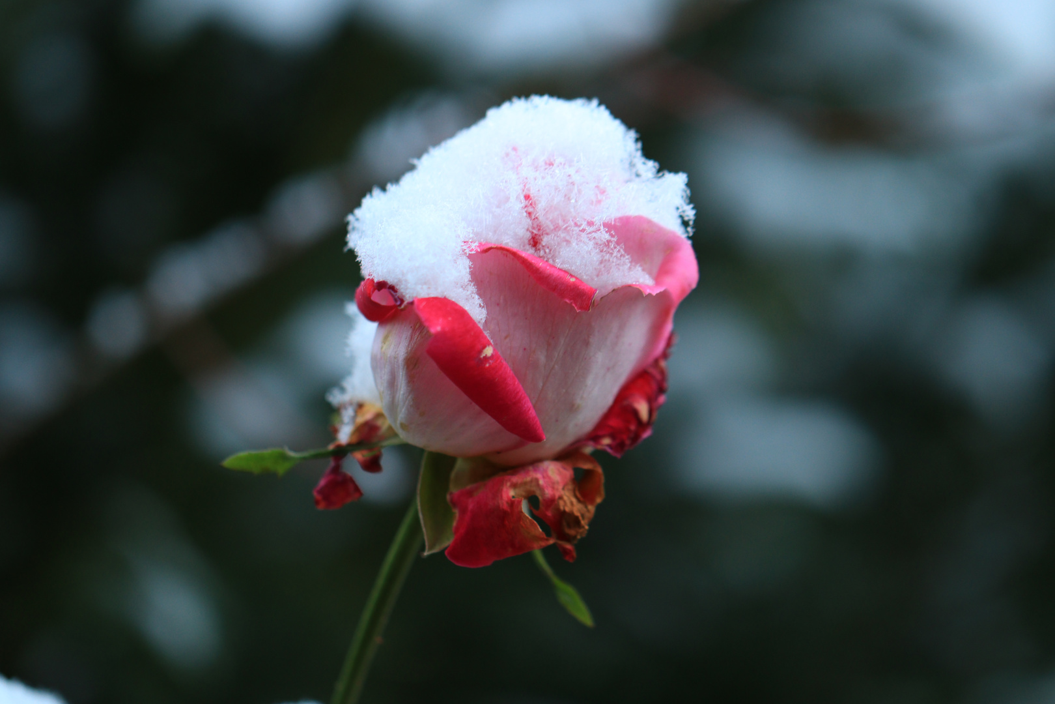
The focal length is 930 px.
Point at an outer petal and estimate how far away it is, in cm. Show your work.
Location: (583, 340)
Edges: (490, 454), (682, 236)
Size in the image = sqrt((682 - 490)**2 + (454 - 236)**2) = 290 px
True size ~ 4.3 cm
Depth = focal length * true size / size in the image = 930 * 4.3 / 290 = 13.8 cm
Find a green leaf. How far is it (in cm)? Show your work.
Location: (292, 458)
Edges: (223, 465), (402, 441)
Size in the image = sqrt((402 - 223)**2 + (465 - 441)**2) = 181 px
True size ~ 2.7 cm
Depth = focal length * true size / size in the image = 930 * 2.7 / 181 = 13.9 cm
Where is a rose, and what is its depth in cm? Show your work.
Location: (519, 313)
Edges: (471, 564), (561, 102)
Size in the image = sqrt((561 - 471)**2 + (564 - 102)**2) = 471 px
True size ~ 6.9 cm
Depth = focal length * true size / size in the image = 930 * 6.9 / 471 = 13.6 cm
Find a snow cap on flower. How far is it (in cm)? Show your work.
Location: (516, 201)
Edges: (348, 242), (684, 175)
Size in the image = sqrt((684 - 348)**2 + (242 - 175)**2) = 343 px
True size ~ 5.1 cm
Depth = focal length * true size / size in the image = 930 * 5.1 / 343 = 13.8 cm
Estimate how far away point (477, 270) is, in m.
0.133
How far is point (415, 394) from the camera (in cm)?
13.5
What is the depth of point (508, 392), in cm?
12.8
